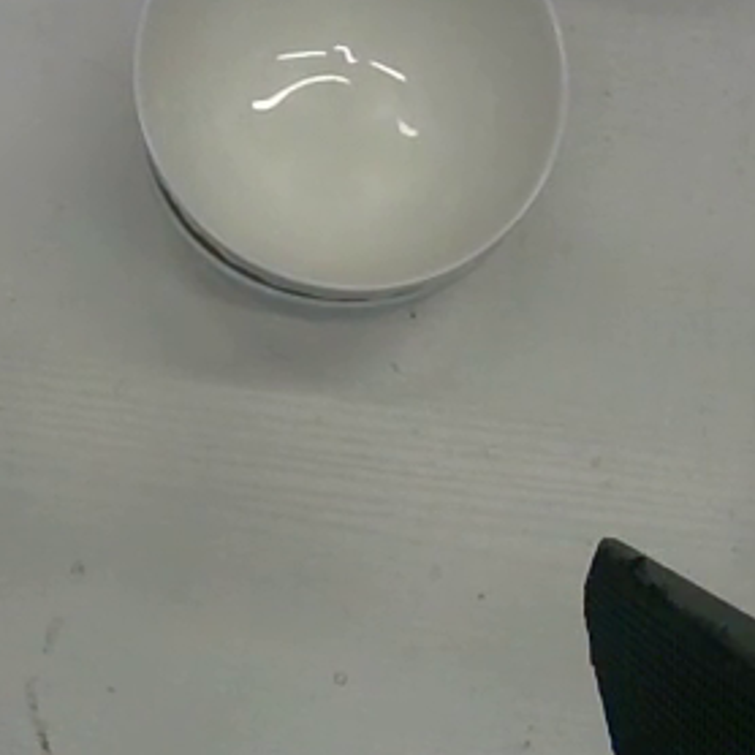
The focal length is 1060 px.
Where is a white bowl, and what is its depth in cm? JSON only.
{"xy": [351, 55], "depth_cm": 34.9}
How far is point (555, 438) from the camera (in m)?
0.361
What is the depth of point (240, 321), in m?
0.359
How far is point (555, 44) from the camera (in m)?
0.286
